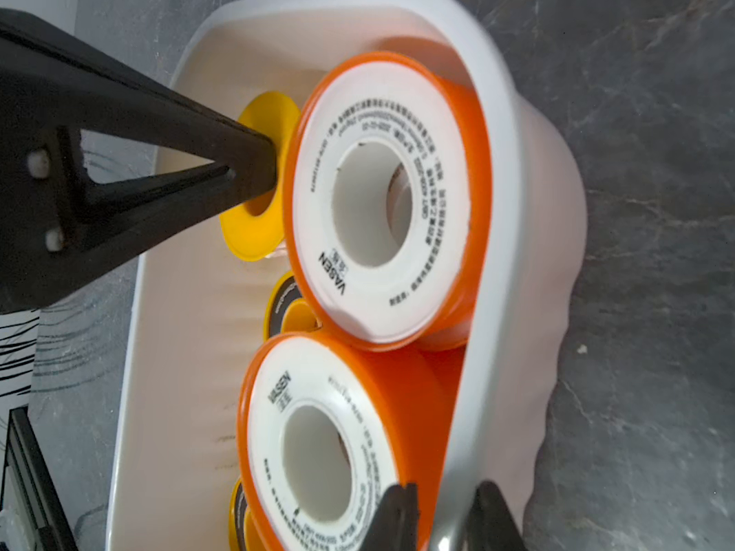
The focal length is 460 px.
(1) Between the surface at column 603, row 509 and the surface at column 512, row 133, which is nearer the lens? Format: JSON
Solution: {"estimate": "surface at column 512, row 133"}
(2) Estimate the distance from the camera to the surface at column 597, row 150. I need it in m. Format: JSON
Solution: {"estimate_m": 0.126}
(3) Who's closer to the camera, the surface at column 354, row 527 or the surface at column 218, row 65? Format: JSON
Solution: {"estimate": "surface at column 354, row 527"}
